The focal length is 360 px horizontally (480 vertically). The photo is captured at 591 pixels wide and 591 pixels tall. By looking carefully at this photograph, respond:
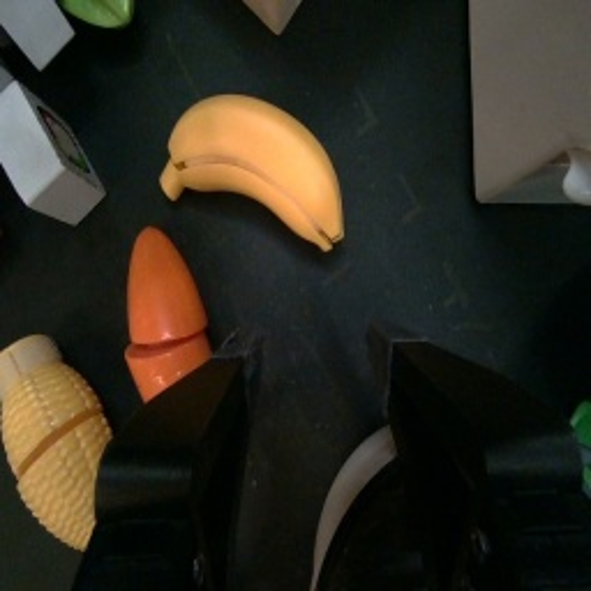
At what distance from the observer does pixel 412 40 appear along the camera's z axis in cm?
21.2

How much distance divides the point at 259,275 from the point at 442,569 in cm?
14.5

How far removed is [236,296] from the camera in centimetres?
20.2

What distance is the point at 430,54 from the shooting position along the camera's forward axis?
0.693 feet

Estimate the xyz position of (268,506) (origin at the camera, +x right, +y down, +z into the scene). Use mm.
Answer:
(-15, 86, 195)

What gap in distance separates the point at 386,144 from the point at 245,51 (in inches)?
3.61

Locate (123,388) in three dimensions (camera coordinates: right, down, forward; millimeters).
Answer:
(-96, 39, 199)

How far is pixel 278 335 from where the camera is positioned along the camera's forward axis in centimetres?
20.1

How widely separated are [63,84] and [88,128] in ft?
0.084

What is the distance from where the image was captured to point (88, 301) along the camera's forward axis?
202 mm

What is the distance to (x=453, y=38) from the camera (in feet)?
0.694

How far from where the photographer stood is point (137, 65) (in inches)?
8.32

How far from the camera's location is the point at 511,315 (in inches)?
7.90

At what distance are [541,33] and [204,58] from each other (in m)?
0.169

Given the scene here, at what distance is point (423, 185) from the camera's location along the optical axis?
0.676ft

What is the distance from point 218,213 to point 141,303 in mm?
58

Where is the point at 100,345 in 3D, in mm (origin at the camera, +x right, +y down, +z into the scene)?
(-110, 22, 201)

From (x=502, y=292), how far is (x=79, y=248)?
0.784 feet
